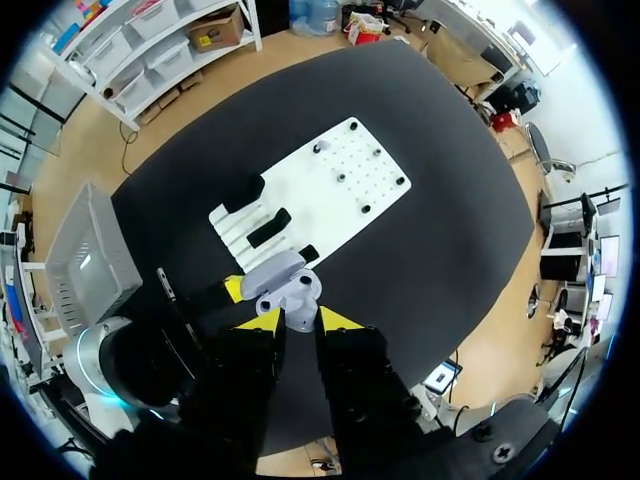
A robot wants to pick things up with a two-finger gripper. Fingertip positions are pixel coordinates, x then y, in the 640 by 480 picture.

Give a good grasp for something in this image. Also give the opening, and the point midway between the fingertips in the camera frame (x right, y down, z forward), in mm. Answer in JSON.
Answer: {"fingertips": [[245, 241], [296, 217]], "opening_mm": 80, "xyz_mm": [-52, -5, 296]}

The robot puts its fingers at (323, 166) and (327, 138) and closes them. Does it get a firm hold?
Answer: Yes

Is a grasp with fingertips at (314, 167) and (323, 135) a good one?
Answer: Yes

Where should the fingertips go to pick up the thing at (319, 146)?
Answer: [[302, 148], [341, 154]]

